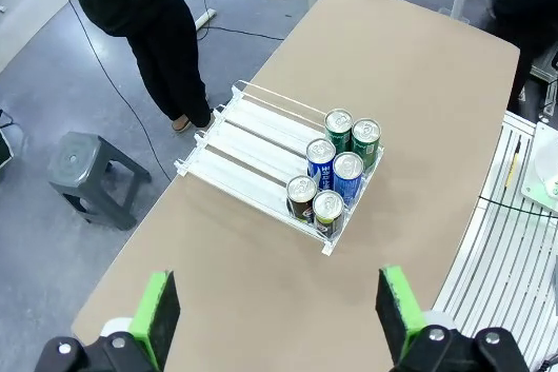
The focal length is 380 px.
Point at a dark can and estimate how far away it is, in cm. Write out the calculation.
Position in the image: (301, 189)
Edges: (286, 199), (313, 199)
Span in the image = 313 - 286 = 27 px
Actual span ~ 4.5 cm
Distance = focal length * actual span / span in the image = 380 * 4.5 / 27 = 63.3 cm
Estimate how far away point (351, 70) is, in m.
0.905
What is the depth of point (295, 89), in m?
0.896
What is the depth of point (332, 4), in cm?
103.4
